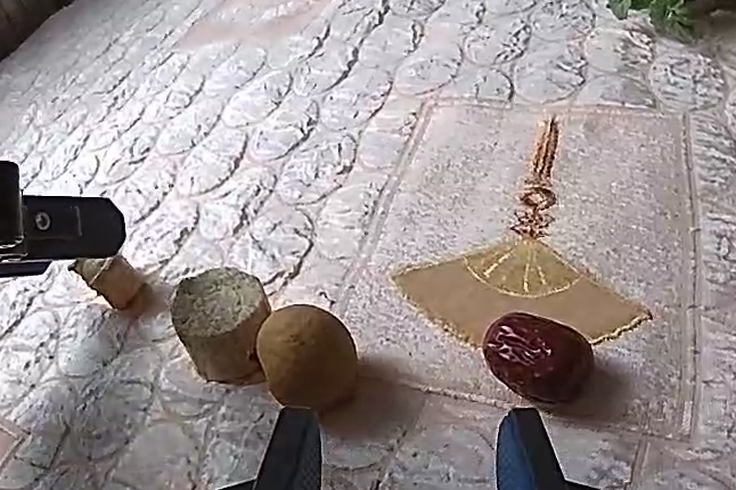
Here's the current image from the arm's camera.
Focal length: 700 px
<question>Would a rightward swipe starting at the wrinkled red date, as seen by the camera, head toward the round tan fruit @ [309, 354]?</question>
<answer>no</answer>
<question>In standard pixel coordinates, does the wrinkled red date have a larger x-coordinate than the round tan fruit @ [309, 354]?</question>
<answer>yes</answer>
